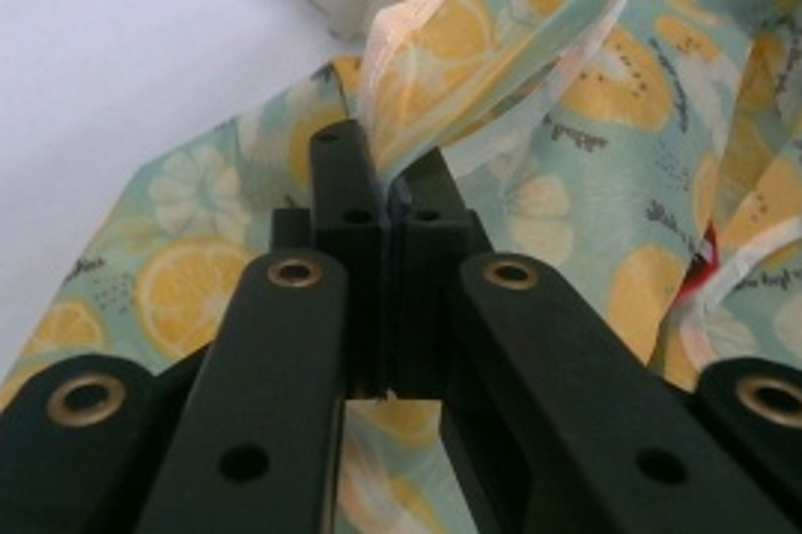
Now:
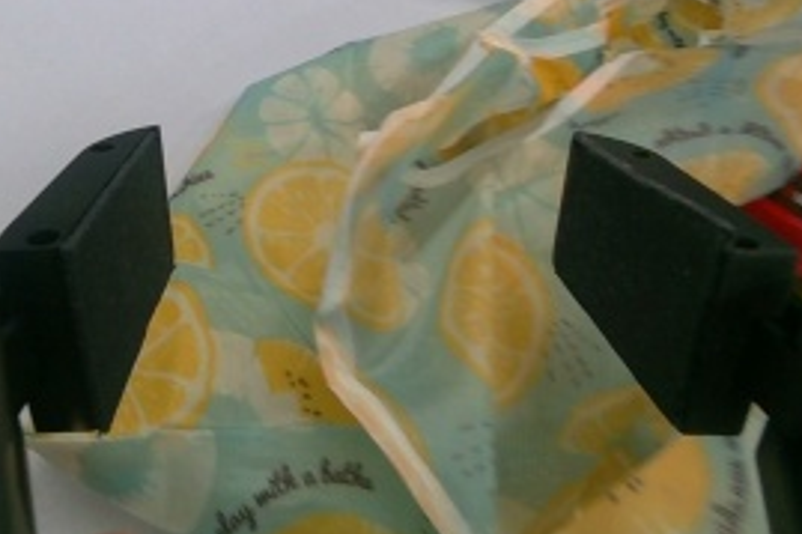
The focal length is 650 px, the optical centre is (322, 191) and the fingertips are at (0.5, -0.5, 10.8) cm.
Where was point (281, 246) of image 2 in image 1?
[172, 320]
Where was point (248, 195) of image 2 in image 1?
[140, 275]
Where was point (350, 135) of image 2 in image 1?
[235, 209]
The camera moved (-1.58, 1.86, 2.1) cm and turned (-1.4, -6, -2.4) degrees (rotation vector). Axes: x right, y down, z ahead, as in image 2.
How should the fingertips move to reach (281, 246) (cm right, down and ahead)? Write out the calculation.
In image 1: (172, 320)
Lens distortion: small
Without the rotation = (172, 320) rotated by (1.4, 6, 2.4) degrees = (238, 296)
Disparity in y = 296 - 246 = 50 px
Pixels from centre = 296 - 191 = 105 px
Depth = (focal length * move down - pixels from centre * move ahead) / disparity = (650 * 1.86 - 105 * 2.1) / 50 = (1209 - 220.5) / 50 = 988.5 / 50 = 19.8 cm
Right of the camera = (x - centre x) * depth / focal length = (281 - 322) * 19.8 / 650 = -1.2 cm
Down from the camera = (y - centre y) * depth / focal length = (246 - 191) * 19.8 / 650 = 1.7 cm
Offset = (right, down, depth) - fingertips = (-1.2, 1.7, 19.8) - (0.5, -0.5, 10.8) = (-1.7, 2.2, 9.0) cm
If I closed now, would that point be between the fingertips? no
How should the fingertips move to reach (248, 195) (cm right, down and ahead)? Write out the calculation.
In image 1: (140, 275)
Lens distortion: small
Without the rotation = (140, 275) rotated by (1.4, 6, 2.4) degrees = (209, 251)
Disparity in y = 251 - 195 = 56 px
Pixels from centre = 251 - 191 = 60 px
Depth = (focal length * move down - pixels from centre * move ahead) / disparity = (650 * 1.86 - 60 * 2.1) / 56 = (1209 - 126) / 56 = 1083 / 56 = 19.3 cm
Right of the camera = (x - centre x) * depth / focal length = (248 - 322) * 19.3 / 650 = -2.2 cm
Down from the camera = (y - centre y) * depth / focal length = (195 - 191) * 19.3 / 650 = 0.1 cm
Offset = (right, down, depth) - fingertips = (-2.2, 0.1, 19.3) - (0.5, -0.5, 10.8) = (-2.7, 0.6, 8.5) cm
If I closed now, would that point be between the fingertips? no
